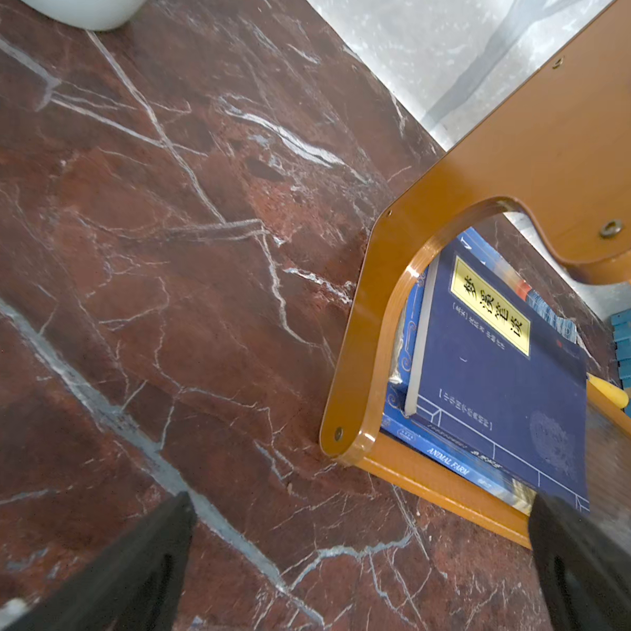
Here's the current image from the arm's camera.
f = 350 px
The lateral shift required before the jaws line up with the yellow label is 78 mm to the right.
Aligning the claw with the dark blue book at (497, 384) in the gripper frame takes 92 mm to the right and 59 mm down.
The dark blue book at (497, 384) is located 170 mm from the end effector's fingertips.
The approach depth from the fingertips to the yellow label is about 171 mm.
